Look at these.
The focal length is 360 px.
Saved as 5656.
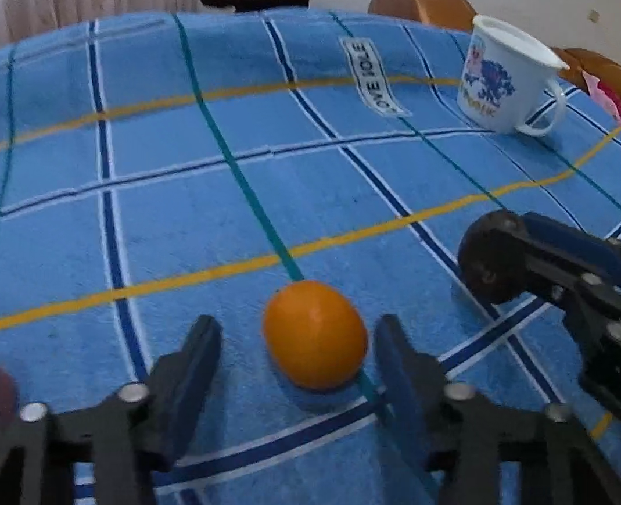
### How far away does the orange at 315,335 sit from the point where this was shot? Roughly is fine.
The depth is 4 inches.

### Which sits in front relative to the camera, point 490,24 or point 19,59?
Going with point 19,59.

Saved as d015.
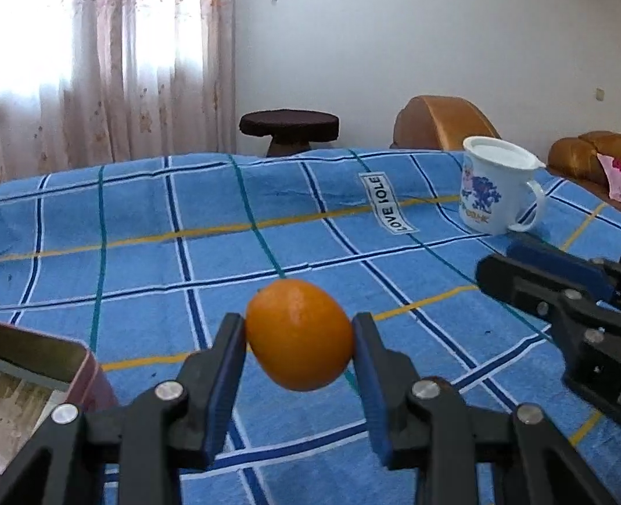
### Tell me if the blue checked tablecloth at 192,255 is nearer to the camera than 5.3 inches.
no

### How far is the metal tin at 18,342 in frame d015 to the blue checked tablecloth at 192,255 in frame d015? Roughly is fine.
They're about 7 inches apart.

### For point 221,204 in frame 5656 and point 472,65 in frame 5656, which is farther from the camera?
It would be point 472,65 in frame 5656.

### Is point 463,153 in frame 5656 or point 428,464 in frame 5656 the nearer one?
I'd say point 428,464 in frame 5656.

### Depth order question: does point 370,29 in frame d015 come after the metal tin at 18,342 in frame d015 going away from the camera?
yes

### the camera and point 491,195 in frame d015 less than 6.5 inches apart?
no

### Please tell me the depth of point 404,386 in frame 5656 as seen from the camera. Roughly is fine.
The depth is 3 inches.

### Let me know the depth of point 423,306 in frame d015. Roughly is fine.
10 inches, roughly.

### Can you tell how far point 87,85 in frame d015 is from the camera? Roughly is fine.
Around 40 inches.

